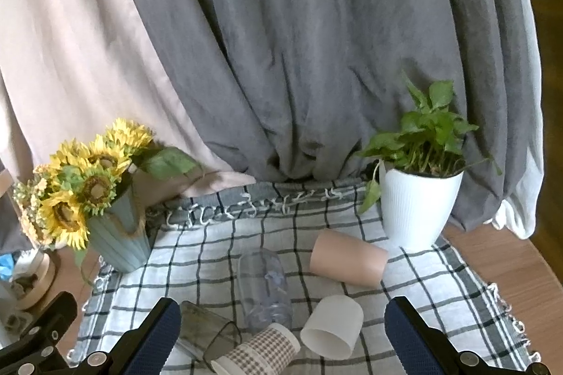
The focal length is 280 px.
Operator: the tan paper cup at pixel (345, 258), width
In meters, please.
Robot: 0.067m.
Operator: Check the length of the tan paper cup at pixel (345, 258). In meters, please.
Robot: 0.104m.
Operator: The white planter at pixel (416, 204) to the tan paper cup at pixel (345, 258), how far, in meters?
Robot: 0.131m.
